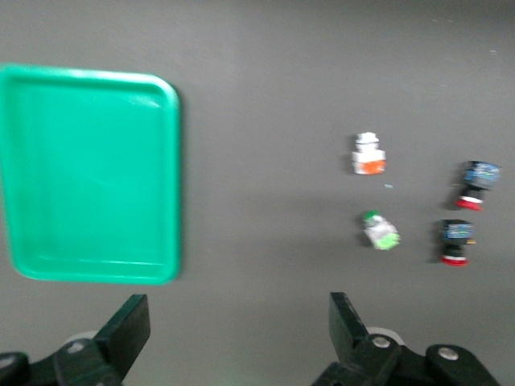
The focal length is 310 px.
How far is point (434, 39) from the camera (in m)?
0.47
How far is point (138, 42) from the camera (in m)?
0.45
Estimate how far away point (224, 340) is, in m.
0.58
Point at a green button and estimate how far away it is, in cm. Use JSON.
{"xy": [381, 232], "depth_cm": 50.9}
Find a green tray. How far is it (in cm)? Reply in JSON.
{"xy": [173, 185], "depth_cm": 48.0}
